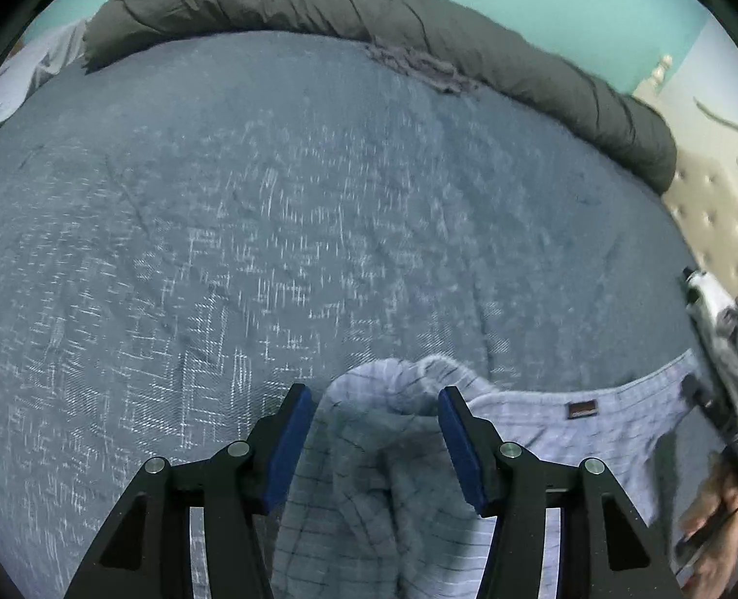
What's the as-the-crow-flies distance from the blue bed near x=275, y=222 to point x=254, y=397 in cm? Return JSON.
Answer: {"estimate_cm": 11.7}
Distance, point x=215, y=344 to the plaid shorts near x=401, y=471 in cm? Return JSON.
Answer: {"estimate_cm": 11.9}
Point x=404, y=418 and point x=362, y=274: distance in cm? Return JSON.
Answer: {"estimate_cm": 9.5}
Of the blue bed near x=275, y=222 and the plaid shorts near x=401, y=471, which has the smaller depth? Return JSON.
Answer: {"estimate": "plaid shorts"}
Depth check: which is nearer the camera, point x=404, y=418 or point x=282, y=138? Return JSON.
Answer: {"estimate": "point x=404, y=418"}
